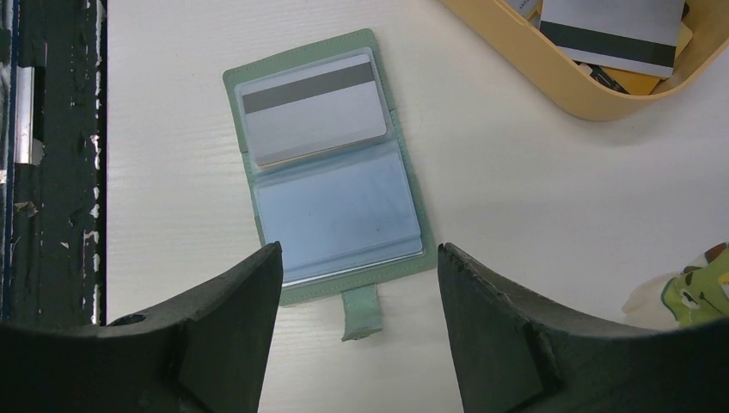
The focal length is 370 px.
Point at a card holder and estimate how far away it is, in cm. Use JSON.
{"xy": [333, 182], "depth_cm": 23.0}
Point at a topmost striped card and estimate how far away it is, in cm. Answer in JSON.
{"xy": [614, 33], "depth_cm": 21.4}
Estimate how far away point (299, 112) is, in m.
0.236
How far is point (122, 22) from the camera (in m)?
0.261
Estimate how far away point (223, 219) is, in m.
0.240
